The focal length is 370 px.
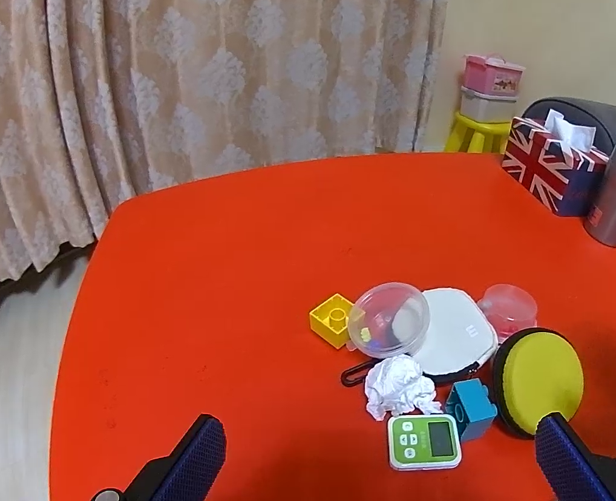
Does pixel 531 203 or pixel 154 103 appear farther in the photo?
pixel 154 103

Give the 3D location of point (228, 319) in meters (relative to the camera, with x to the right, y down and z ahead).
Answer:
(-0.071, 0.058, 0.320)

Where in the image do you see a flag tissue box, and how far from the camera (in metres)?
[552, 169], 0.442 metres

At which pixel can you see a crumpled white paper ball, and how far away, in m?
[398,386], 0.224 m

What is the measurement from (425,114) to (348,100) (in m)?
0.34

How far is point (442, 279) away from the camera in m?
0.35

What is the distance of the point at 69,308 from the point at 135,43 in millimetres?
838

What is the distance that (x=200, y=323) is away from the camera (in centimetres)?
31.8

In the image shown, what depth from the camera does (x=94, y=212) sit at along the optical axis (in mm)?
1044

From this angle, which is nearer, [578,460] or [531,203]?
[578,460]

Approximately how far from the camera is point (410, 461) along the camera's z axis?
0.646 ft

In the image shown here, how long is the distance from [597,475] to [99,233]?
4.220ft

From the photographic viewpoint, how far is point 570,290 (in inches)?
12.81

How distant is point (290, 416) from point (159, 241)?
283 millimetres

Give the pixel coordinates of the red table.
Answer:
[232, 282]

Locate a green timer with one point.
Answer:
(424, 441)

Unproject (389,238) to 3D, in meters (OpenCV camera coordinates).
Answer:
(0.089, -0.014, 0.403)

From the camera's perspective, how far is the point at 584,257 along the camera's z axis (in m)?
0.37

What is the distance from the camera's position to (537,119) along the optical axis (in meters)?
0.57

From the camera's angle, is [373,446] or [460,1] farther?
[460,1]

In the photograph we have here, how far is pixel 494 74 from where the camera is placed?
4.125 ft
